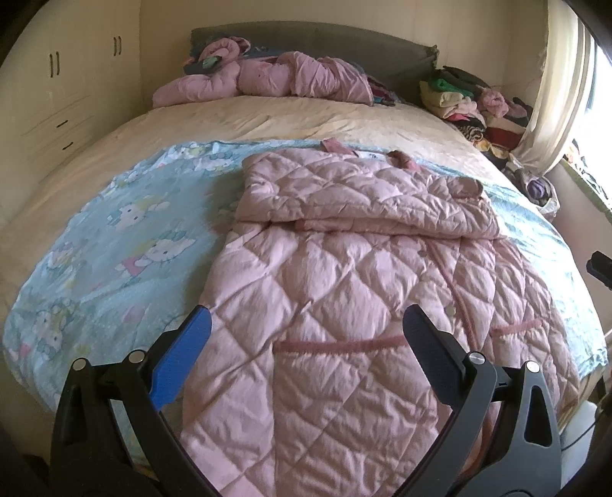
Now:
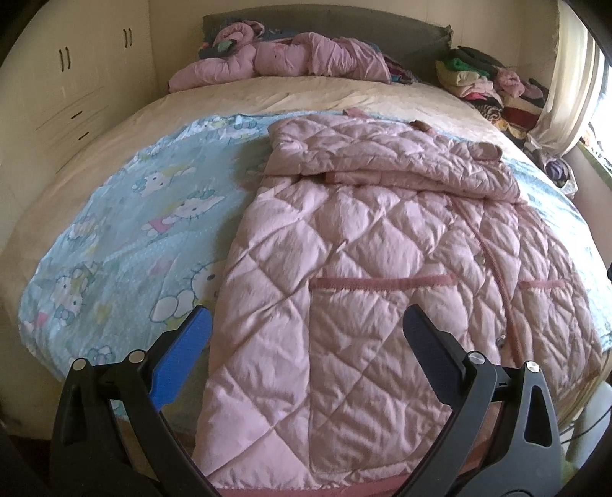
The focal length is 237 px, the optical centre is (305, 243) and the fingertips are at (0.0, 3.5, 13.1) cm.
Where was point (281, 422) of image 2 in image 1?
[249, 469]
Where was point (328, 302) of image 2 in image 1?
[291, 366]
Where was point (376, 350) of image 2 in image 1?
[337, 410]
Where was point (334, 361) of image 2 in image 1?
[297, 419]
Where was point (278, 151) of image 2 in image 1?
[249, 195]
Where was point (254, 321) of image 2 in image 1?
[221, 382]
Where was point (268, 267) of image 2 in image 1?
[234, 328]
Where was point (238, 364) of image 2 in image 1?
[208, 420]
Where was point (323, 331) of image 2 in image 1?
[285, 393]
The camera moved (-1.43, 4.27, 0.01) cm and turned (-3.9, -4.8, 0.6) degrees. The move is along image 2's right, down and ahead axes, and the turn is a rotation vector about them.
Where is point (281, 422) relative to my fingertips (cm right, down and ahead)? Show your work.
Same point in image 1: (249, 469)
Lens distortion: too large to triangulate
Estimated depth ≈ 13.2 cm
Right of the camera ≈ -1.8 cm
Down from the camera ≈ 12.8 cm
Offset = (right, down, depth) - fingertips = (-1.8, 12.8, 13.2) - (0.0, 3.5, 13.1) = (-1.8, 9.3, 0.1) cm
Between the fingers? no
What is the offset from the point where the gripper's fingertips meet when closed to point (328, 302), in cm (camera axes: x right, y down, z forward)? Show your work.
Same point in image 1: (291, 366)
Lens distortion: too large to triangulate
Estimated depth ≈ 18.4 cm
Right of the camera = (x - centre x) × depth / focal length = (328 - 305) × 18.4 / 237 = 1.8 cm
Down from the camera = (y - centre y) × depth / focal length = (302 - 243) × 18.4 / 237 = 4.6 cm
Offset = (right, down, depth) - fingertips = (1.8, 4.6, 18.4) - (0.0, 3.5, 13.1) = (1.8, 1.1, 5.3) cm
Between the fingers? no
